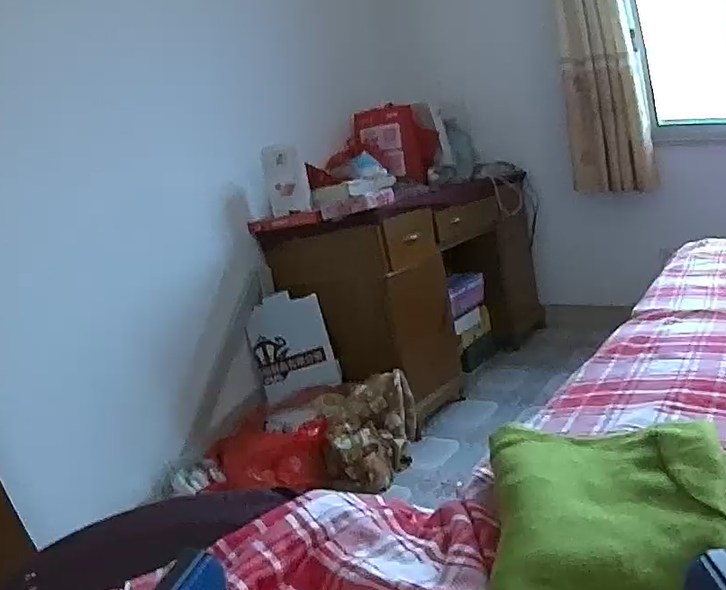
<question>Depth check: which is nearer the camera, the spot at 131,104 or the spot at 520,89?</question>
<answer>spot at 131,104</answer>
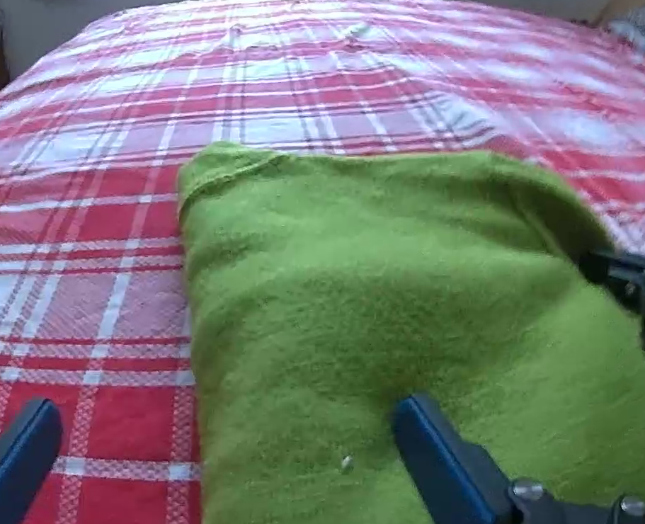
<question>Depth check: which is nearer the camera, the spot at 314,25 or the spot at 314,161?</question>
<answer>spot at 314,161</answer>
